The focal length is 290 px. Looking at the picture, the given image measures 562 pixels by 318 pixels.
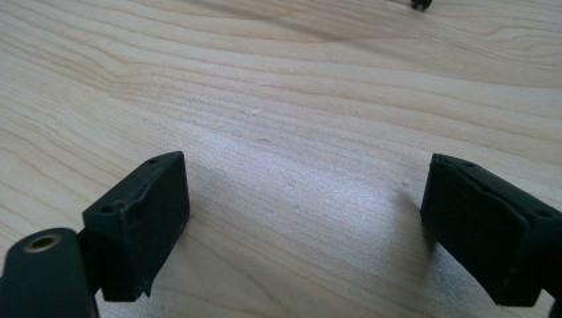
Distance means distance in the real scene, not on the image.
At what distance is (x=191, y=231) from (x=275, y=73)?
76mm

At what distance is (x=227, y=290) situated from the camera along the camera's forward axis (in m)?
0.091

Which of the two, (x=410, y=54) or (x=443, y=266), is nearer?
(x=443, y=266)

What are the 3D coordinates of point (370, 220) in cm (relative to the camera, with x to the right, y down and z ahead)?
(3.2, 2.2, 10.1)

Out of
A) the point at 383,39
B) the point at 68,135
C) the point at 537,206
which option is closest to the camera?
the point at 537,206

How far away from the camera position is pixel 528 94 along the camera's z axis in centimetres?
12.5

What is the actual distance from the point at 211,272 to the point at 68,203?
6.0cm

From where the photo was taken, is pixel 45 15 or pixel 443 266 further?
pixel 45 15

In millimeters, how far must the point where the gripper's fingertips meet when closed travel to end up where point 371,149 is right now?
29

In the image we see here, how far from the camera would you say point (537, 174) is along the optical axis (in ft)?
0.356

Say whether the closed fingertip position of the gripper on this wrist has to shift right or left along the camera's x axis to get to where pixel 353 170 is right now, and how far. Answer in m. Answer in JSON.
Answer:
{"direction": "right", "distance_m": 0.019}

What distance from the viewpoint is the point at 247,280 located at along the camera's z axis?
3.64 inches

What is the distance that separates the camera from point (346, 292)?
0.298ft

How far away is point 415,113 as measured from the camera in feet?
0.396

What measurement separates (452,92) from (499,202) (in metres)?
0.078

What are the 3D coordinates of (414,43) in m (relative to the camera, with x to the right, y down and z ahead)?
(0.065, -0.056, 0.139)

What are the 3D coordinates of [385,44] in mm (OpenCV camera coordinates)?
(50, -55, 138)

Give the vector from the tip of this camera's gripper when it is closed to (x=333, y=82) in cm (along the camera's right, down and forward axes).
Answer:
(1.5, -4.0, 1.6)

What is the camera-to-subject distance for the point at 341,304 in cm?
8.9

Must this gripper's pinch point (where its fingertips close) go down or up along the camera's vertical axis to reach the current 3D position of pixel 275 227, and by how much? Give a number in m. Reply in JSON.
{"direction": "down", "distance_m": 0.017}

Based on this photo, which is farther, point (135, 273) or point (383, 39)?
point (383, 39)

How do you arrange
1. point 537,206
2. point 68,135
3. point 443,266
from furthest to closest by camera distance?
point 68,135 → point 443,266 → point 537,206

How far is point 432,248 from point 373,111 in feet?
0.187

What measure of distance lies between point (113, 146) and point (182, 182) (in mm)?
47

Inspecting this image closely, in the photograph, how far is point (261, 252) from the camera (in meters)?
0.096

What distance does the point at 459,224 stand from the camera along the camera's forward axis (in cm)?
7.5

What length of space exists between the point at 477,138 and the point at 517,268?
70 mm
